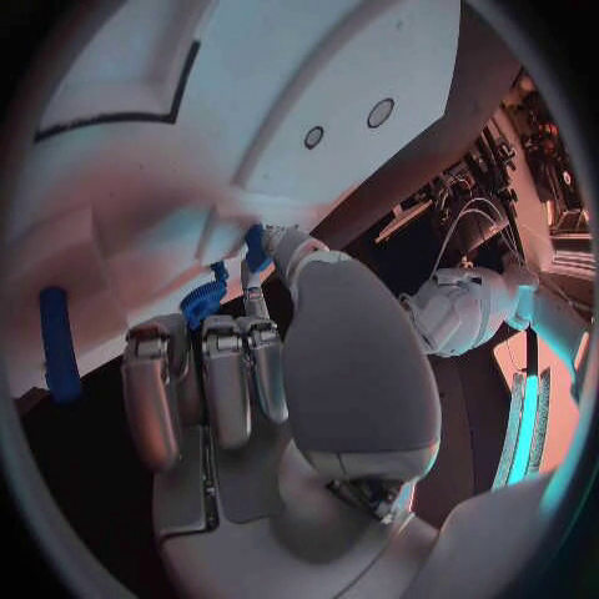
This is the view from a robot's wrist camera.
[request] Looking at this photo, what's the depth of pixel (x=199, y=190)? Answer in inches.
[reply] 2.8 inches.
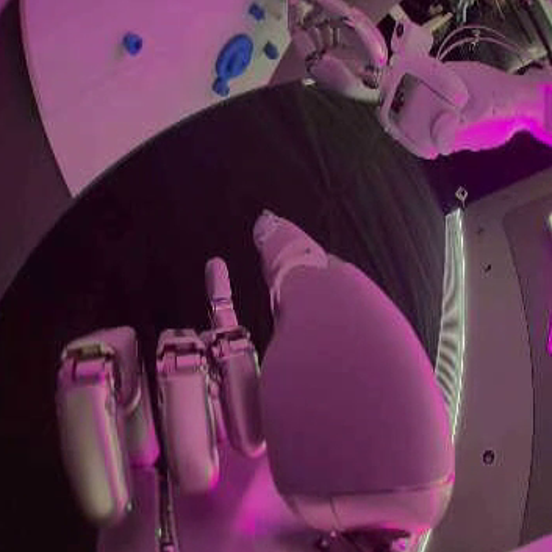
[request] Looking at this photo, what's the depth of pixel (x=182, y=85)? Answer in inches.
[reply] 8.5 inches.
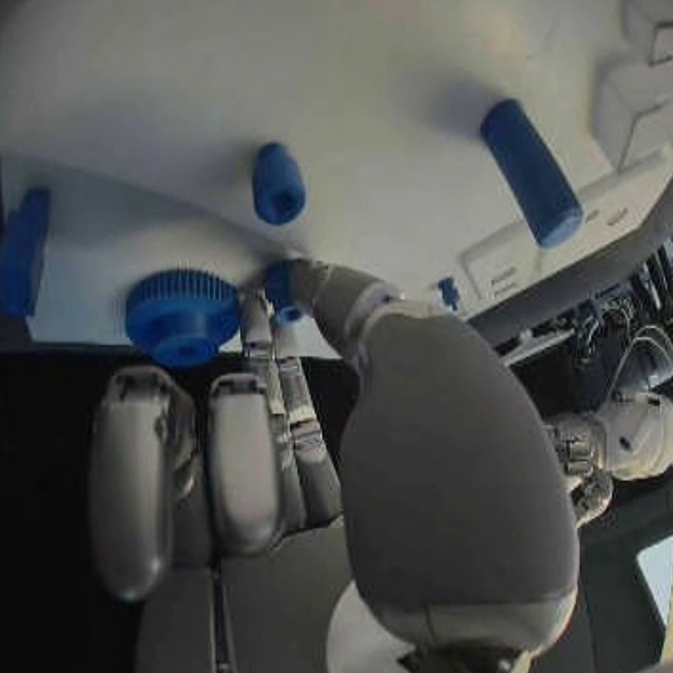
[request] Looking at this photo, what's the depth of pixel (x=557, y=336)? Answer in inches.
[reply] 43.1 inches.
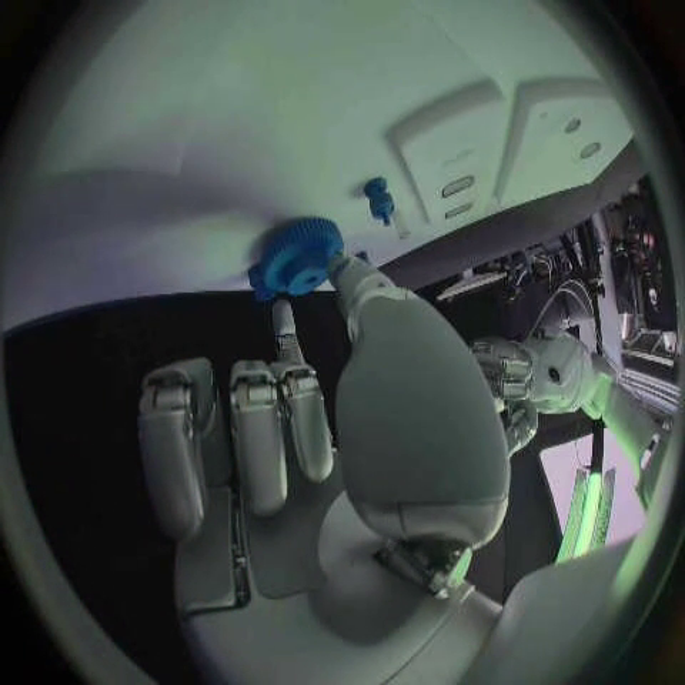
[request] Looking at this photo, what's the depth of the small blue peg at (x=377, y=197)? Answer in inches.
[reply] 3.8 inches.
